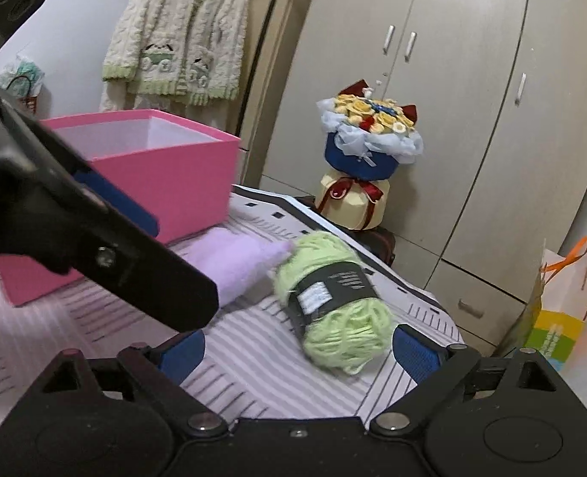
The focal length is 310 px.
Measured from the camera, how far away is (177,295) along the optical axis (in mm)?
86

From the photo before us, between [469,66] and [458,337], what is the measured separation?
2.642ft

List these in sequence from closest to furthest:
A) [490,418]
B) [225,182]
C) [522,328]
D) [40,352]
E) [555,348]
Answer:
[490,418]
[40,352]
[225,182]
[555,348]
[522,328]

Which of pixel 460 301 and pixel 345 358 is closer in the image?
pixel 345 358

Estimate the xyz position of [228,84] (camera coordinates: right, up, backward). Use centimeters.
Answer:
(-25.3, 60.7, -112.3)

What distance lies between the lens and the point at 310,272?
0.812 ft

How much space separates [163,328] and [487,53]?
1.015 m

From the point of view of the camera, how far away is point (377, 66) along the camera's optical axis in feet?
2.830

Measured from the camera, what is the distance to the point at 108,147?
1.306 feet

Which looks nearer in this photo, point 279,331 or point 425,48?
point 279,331

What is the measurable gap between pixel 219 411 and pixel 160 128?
1.332 feet

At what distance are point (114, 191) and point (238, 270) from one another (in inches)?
5.05

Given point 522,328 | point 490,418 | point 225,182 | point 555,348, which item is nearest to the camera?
point 490,418

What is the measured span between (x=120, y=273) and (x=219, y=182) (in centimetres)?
29.7

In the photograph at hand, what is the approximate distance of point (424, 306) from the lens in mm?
388

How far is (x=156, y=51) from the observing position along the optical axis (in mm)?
895

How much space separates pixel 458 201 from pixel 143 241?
0.954 meters

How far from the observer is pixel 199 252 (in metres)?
0.300

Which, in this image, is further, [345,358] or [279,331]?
[279,331]

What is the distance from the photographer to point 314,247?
0.266m

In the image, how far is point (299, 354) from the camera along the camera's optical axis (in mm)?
251

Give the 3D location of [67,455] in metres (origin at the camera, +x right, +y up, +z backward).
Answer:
(-0.040, -0.037, -0.035)

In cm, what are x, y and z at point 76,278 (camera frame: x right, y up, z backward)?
(-19.7, -3.3, -23.7)
